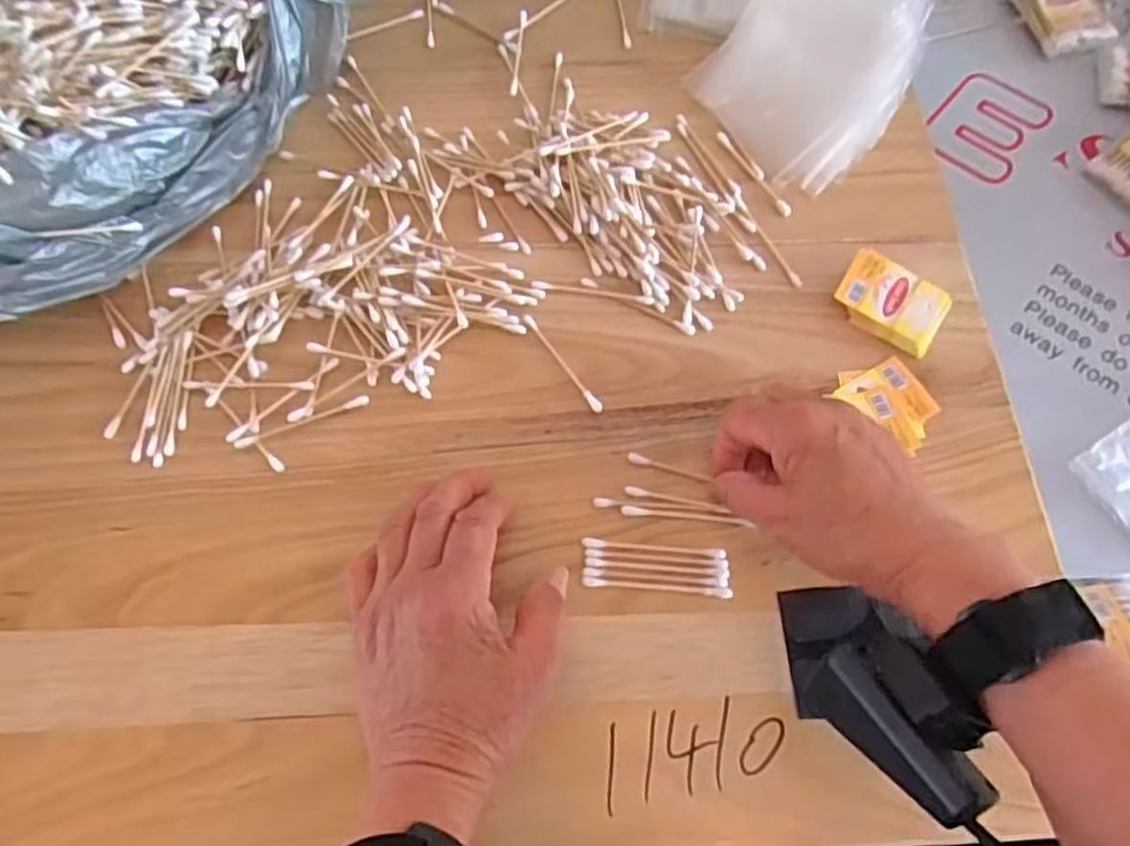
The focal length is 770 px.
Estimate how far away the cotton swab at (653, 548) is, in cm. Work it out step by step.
Endpoints: (580, 542), (727, 555)
Real size ≈ 7.4 cm
Size in the image = sqrt((727 - 580)^2 + (555 - 542)^2) = 148 px
Depth = focal length * real size / size in the image = 770 * 7.4 / 148 = 38.5 cm
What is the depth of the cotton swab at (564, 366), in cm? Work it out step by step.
Endpoints: (525, 317), (601, 412)
Real size ≈ 6.8 cm
Size in the image = sqrt((601 - 525)^2 + (412 - 317)^2) = 122 px
Depth = focal length * real size / size in the image = 770 * 6.8 / 122 = 42.9 cm
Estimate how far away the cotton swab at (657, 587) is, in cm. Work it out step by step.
Endpoints: (581, 580), (732, 594)
Real size ≈ 7.5 cm
Size in the image = sqrt((732 - 581)^2 + (594 - 580)^2) = 152 px
Depth = focal length * real size / size in the image = 770 * 7.5 / 152 = 38.0 cm
